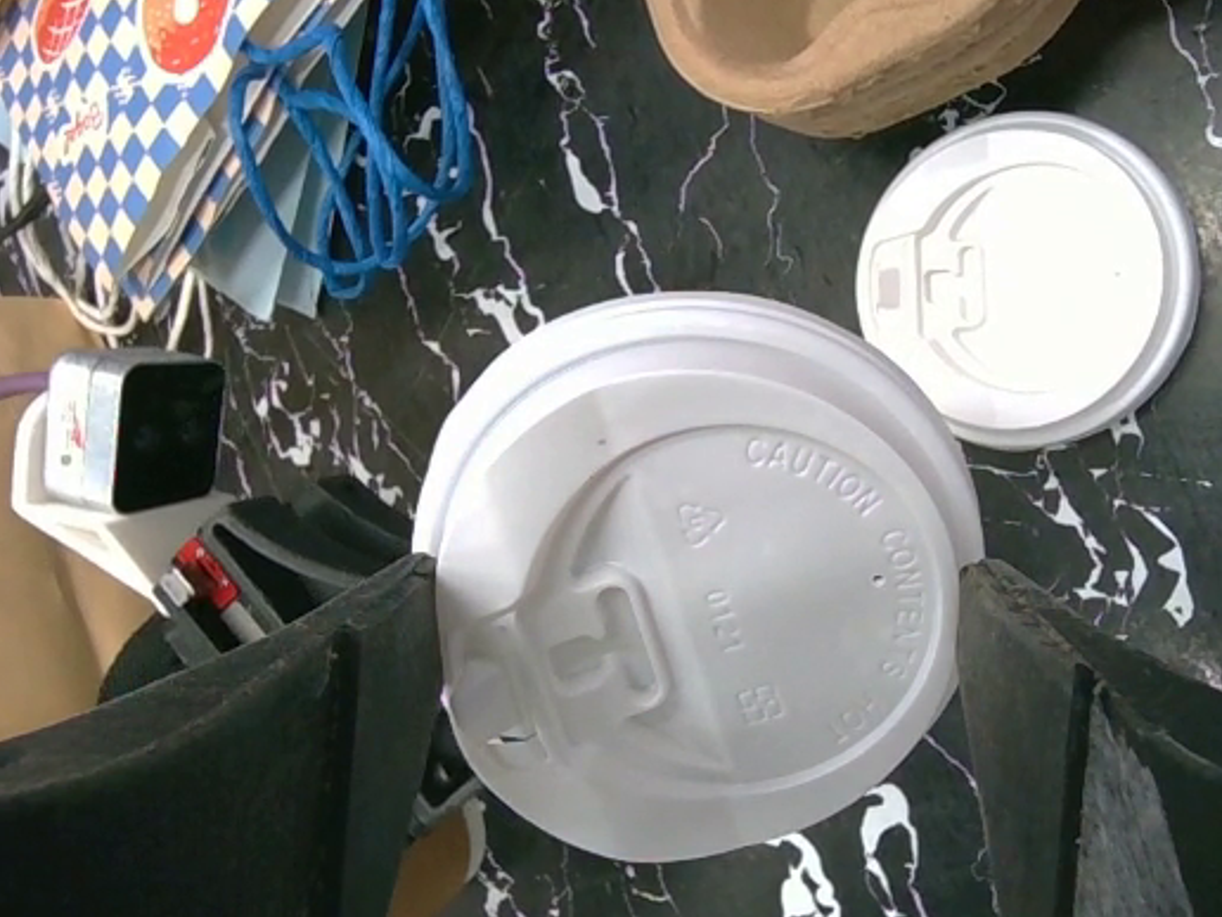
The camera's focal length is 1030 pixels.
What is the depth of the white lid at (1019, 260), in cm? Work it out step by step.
Physical size ≈ 8.6 cm
Opposite edges: (921, 155), (1147, 398)
Size in the image = √((1147 − 921)² + (398 − 155)²) = 332 px
Distance from the camera = focal length × physical size ÷ size in the image = 1030 × 8.6 ÷ 332 = 26.7 cm
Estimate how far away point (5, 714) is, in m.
0.399
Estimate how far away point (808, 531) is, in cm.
14.1
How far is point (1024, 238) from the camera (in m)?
0.264
